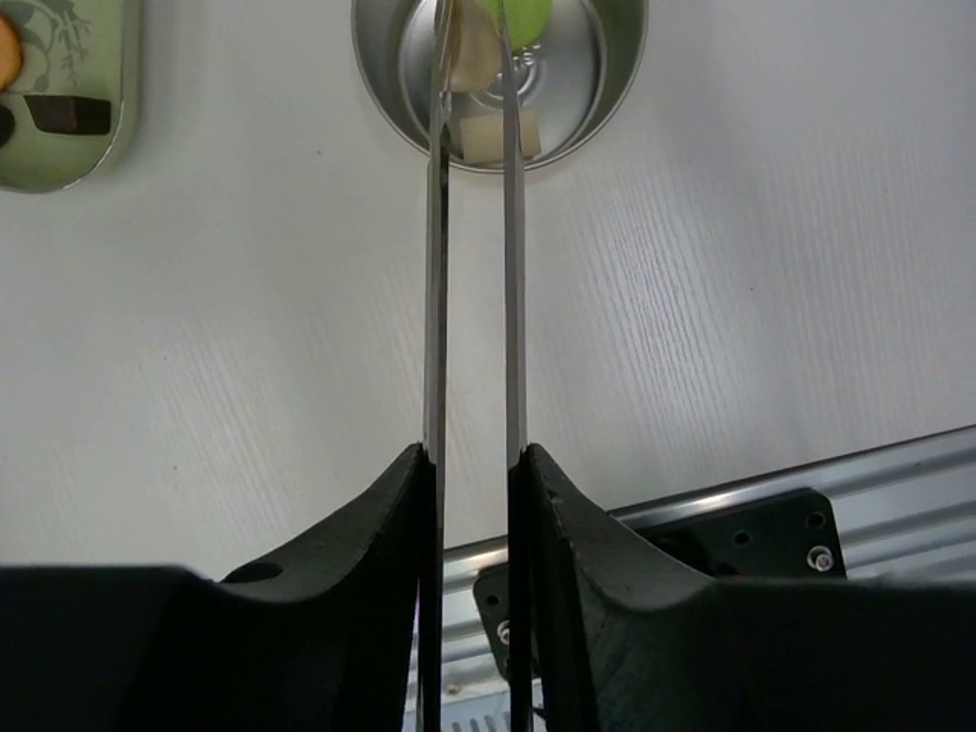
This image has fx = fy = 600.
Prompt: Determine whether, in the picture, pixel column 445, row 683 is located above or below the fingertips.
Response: Below

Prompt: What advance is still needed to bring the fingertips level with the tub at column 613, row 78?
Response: 189 mm

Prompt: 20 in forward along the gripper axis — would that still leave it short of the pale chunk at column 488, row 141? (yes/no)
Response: No

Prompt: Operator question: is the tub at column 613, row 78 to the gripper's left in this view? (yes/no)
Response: No

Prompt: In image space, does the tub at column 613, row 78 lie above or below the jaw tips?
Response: Above

